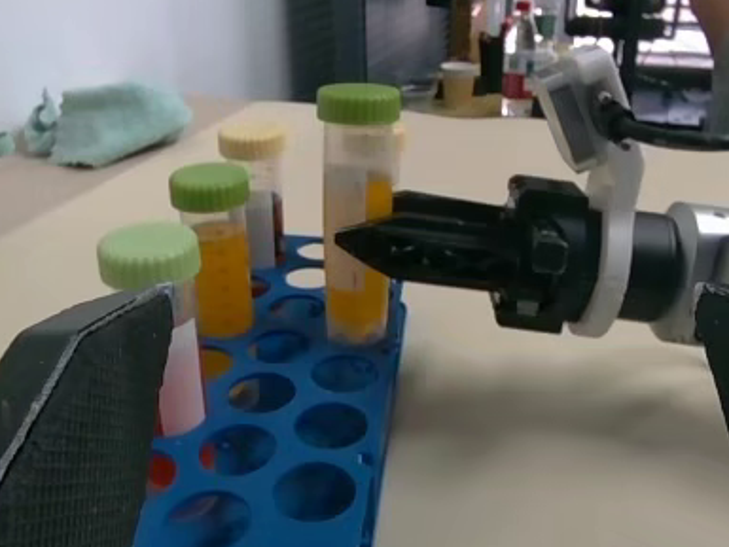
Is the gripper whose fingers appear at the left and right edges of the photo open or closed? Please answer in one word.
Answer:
Open
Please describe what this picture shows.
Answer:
A black robotic gripper reaches towards capped tubes of coloured liquid standing in a blue rack on a pale table, with the fingers of another gripper visible at the edges of the view.
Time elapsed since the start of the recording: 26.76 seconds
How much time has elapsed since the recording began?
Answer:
26.76 seconds
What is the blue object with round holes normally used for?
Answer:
Holding tubes upright
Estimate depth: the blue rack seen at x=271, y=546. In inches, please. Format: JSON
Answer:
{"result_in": 9.1}
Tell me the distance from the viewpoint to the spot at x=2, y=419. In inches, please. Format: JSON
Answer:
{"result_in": 2.6}
